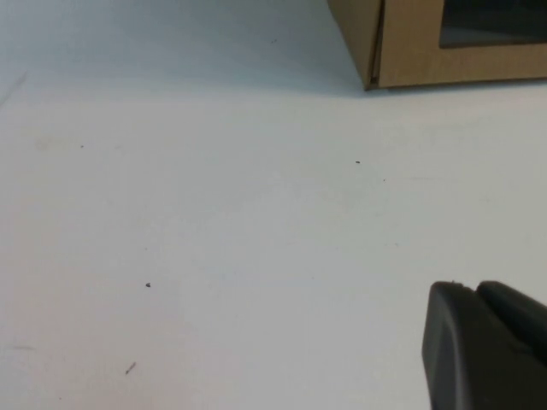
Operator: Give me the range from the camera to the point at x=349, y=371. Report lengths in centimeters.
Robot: 24.2cm
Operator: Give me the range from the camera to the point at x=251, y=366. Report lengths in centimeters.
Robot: 24.5cm
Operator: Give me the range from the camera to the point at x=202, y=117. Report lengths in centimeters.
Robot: 41.1cm
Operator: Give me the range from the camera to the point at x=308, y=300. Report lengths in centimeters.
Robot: 27.3cm
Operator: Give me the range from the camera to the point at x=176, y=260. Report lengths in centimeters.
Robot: 29.6cm
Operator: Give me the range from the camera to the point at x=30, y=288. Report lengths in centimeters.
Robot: 28.4cm
